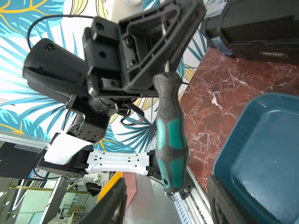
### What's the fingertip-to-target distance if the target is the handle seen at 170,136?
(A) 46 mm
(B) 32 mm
B

